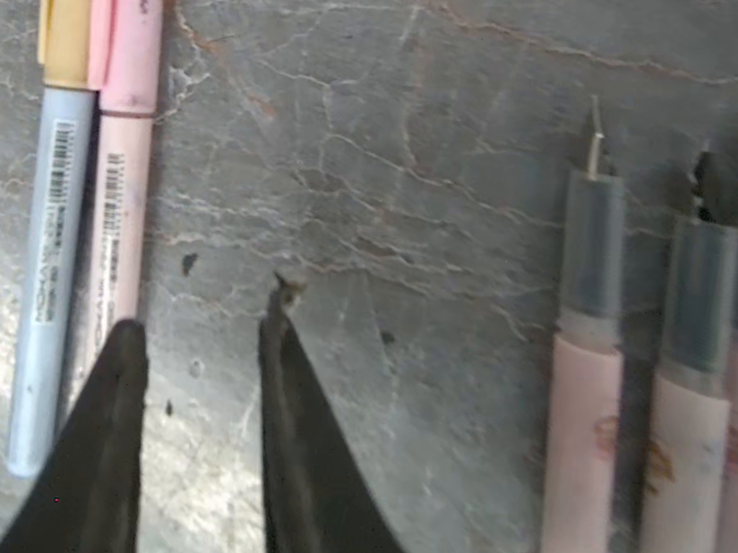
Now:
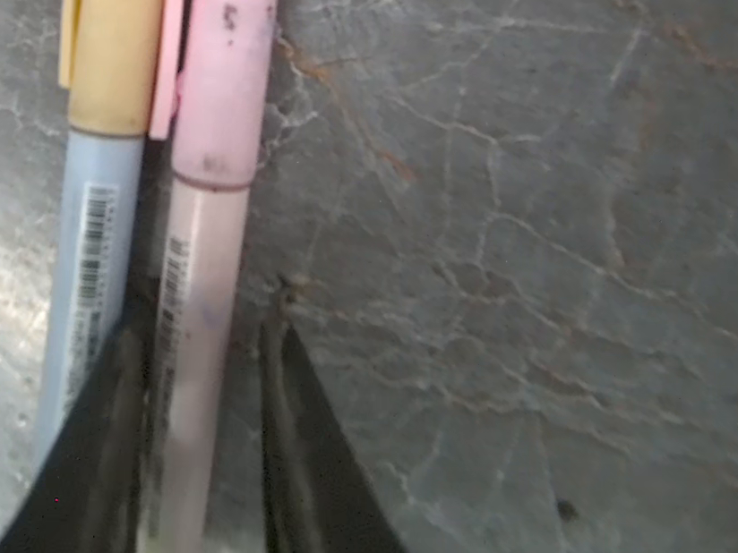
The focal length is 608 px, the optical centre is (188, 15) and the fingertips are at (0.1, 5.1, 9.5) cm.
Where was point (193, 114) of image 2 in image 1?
[119, 69]
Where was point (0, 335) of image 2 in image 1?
out of view
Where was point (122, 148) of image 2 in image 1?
[78, 97]
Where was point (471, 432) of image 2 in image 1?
[320, 287]
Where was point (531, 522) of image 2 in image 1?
[364, 347]
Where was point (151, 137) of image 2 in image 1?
[95, 88]
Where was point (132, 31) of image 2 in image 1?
[84, 20]
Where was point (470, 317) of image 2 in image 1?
[316, 206]
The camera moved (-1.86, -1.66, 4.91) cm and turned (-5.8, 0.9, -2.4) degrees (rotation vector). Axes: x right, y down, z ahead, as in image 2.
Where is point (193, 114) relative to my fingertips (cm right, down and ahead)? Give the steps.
Match in image 1: (119, 69)
Lens distortion: small
Without the rotation = (119, 69) rotated by (5.8, -0.9, 2.4) degrees = (109, 4)
Disparity in y = 4 - 114 = -110 px
Pixels from centre = 4 - 15 = -11 px
Depth = (focal length * move down - pixels from centre * move ahead) / disparity = (608 * (-1.66) - (-11) * 4.91) / (-110) = (-1009.28 - (-54.01)) / (-110) = -955.27 / (-110) = 8.7 cm
Right of the camera = (x - centre x) * depth / focal length = (193 - 188) * 8.7 / 608 = 0.1 cm
Down from the camera = (y - centre y) * depth / focal length = (114 - 15) * 8.7 / 608 = 1.4 cm
From the fingertips = (right, down, depth) - fingertips = (0.1, 1.4, 8.7) - (0.1, 5.1, 9.5) = (0.0, -3.7, -0.8) cm
Between the fingers? no
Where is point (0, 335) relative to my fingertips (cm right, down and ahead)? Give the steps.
Match in image 1: out of view, so can't triangulate
Estimated depth ≈ 10.4 cm
Right of the camera ≈ -3.2 cm
Down from the camera ≈ 5.1 cm
From the fingertips = (right, down, depth) - fingertips = (-3.2, 5.1, 10.4) - (0.1, 5.1, 9.5) = (-3.3, 0.0, 0.9) cm
Between the fingers? maybe
